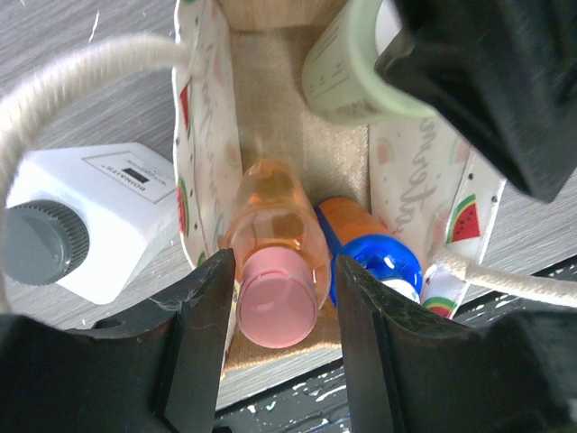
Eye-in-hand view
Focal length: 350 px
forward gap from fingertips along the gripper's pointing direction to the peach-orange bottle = 1.3 cm
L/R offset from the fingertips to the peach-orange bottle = Left: 0.4 cm
